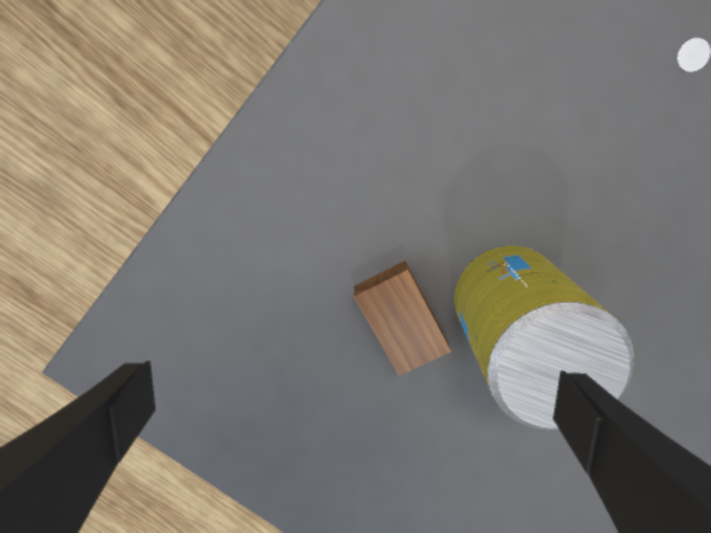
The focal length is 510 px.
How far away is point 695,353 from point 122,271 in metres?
0.420

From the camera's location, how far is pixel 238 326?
0.372 meters

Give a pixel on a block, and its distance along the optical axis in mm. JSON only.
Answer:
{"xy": [402, 318], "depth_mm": 345}

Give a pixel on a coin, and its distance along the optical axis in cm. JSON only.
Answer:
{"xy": [693, 54], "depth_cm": 30.8}

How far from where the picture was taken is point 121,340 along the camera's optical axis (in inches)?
14.82

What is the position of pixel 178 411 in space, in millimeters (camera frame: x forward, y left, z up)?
(395, 138, -113)

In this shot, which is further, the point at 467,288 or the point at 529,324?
the point at 467,288

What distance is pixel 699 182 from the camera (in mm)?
334

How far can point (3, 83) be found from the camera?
1195 millimetres

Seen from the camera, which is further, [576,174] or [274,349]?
[274,349]

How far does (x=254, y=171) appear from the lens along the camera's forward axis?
336 mm

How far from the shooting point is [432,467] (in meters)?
0.408

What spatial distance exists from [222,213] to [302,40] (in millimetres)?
122

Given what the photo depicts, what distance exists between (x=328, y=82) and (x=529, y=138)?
0.134 m

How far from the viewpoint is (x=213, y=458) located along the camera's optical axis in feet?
1.341

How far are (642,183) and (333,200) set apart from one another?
204 mm

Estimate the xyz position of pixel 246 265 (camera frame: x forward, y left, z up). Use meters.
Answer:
(0.357, 0.077, 0.000)

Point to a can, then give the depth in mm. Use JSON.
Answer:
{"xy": [536, 332], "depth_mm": 249}

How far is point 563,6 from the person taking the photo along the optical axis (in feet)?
0.993
